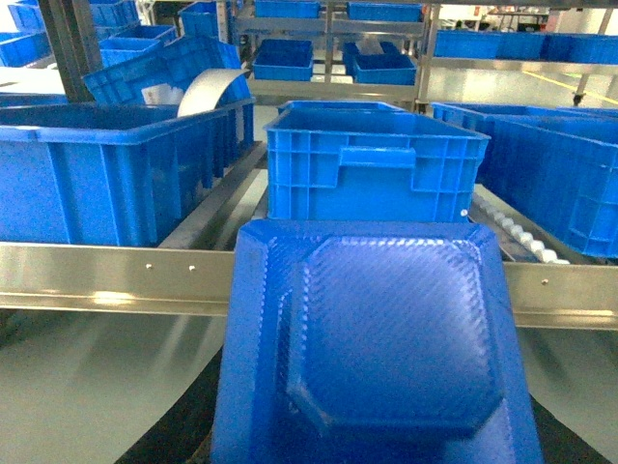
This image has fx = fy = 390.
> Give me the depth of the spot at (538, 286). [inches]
~20.8 in.
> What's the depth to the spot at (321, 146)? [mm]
~536 mm.
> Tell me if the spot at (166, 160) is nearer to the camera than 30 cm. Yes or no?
No.
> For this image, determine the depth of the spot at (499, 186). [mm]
~853 mm.
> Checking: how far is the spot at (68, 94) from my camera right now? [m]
~1.050 m.
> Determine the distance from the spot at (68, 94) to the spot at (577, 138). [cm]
~118.8 cm.
